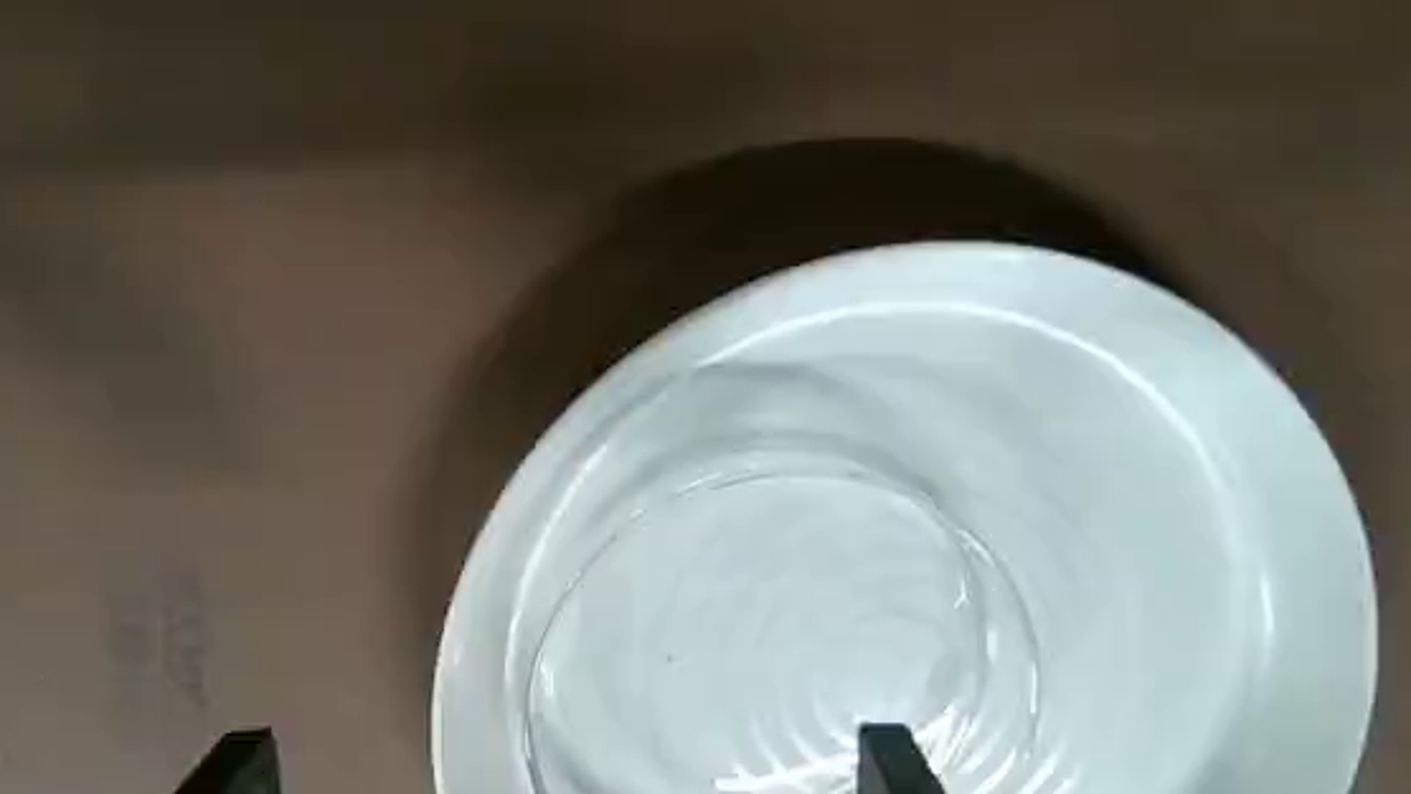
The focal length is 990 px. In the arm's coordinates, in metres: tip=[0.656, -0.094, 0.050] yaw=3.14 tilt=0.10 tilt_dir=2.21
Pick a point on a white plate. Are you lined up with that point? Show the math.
White plate: pixel (1023, 424)
Going straight down, the gripper lands at: (575, 628)
Error right in the image: about 0.090 m
Error up in the image: about 0.039 m
Image right, in the arm's axes = (cos(yaw), sin(yaw)) = (cos(3.14), sin(3.14)) = (-1.000, 0.002)
Image up, in the arm's axes = (-sin(yaw), cos(yaw)) = (-0.002, -1.000)
Move = error right * image right + error up * image up = 0.090 * (-1.000, 0.002) + 0.039 * (-0.002, -1.000) = (-0.090, -0.039) m
Goal = tip + move = (0.656, -0.094) + (-0.090, -0.039) = (0.566, -0.133) m
Length of the move = sqrt((-0.090)^2 + (-0.039)^2) = 0.098 m
Lined up (within 0.02 m)? 0.098 >= 0.02, so no
